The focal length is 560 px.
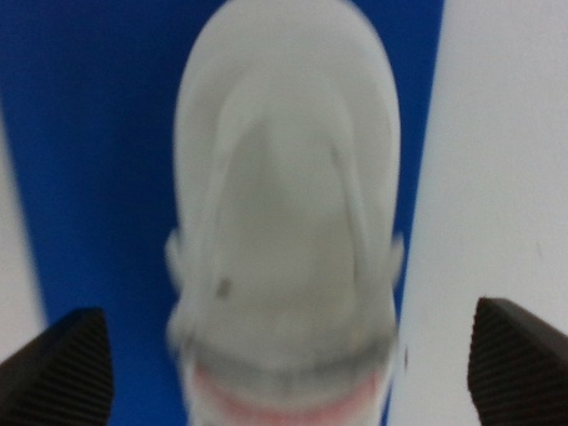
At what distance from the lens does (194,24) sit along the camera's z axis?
4.90 inches

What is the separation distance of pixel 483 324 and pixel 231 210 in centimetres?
6.0

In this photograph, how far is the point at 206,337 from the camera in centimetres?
14.0

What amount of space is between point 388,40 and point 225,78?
0.037 m

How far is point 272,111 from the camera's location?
128 millimetres

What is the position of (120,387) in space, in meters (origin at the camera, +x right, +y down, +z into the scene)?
(-0.045, 0.048, 0.153)

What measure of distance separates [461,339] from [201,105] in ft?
0.289

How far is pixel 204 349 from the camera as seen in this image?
0.460 ft

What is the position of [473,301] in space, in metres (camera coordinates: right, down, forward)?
(0.047, 0.022, 0.144)

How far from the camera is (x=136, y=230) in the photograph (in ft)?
0.457

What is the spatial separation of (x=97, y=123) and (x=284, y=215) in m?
0.049

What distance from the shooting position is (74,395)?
0.329ft

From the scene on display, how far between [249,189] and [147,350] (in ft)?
0.176

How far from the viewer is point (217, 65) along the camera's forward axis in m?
0.127

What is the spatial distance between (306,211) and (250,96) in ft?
0.098

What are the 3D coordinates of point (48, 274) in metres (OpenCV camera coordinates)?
(-0.060, 0.016, 0.142)

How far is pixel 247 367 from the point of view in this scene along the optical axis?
139 mm

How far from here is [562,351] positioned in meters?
0.094
